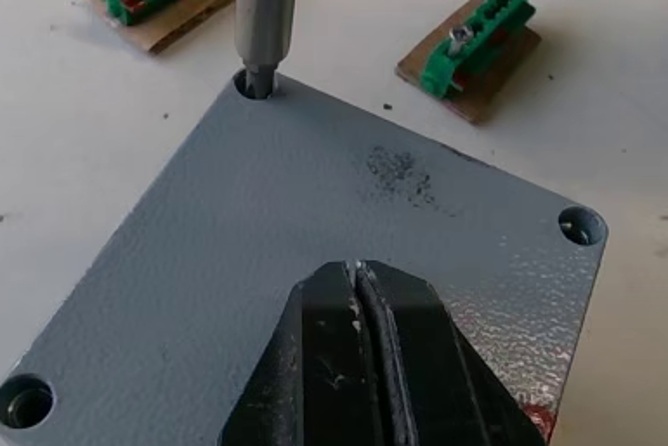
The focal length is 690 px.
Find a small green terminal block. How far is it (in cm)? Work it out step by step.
Location: (472, 44)
Opposite edges: (467, 19), (501, 52)
Span in the image = sqrt((501 - 467)^2 + (52 - 19)^2) = 47 px
Actual span ≈ 1.4 cm
Distance from the camera = focal length * actual span / span in the image = 690 * 1.4 / 47 = 20.6 cm
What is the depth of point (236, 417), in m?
0.072
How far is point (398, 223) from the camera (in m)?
0.110
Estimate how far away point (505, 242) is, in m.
0.110
